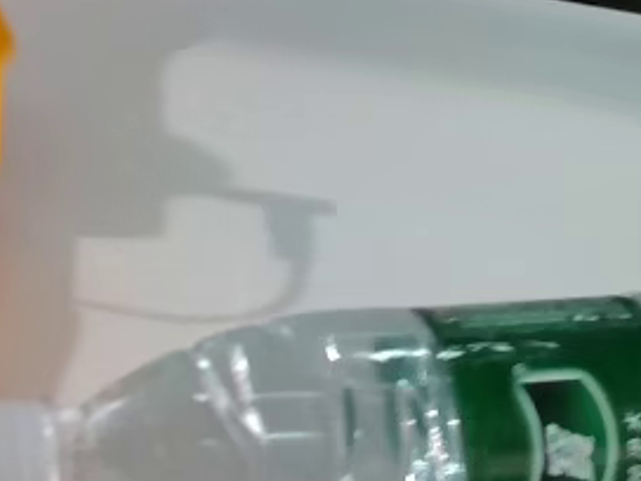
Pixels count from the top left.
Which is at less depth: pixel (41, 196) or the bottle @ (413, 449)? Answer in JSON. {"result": "bottle @ (413, 449)"}
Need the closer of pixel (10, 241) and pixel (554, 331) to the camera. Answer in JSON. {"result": "pixel (554, 331)"}
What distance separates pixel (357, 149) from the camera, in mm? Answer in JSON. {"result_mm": 506}
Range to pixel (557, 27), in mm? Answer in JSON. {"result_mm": 641}
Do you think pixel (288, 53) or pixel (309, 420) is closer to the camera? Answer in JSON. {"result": "pixel (309, 420)"}
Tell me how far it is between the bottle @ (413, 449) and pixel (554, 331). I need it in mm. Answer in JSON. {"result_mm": 41}
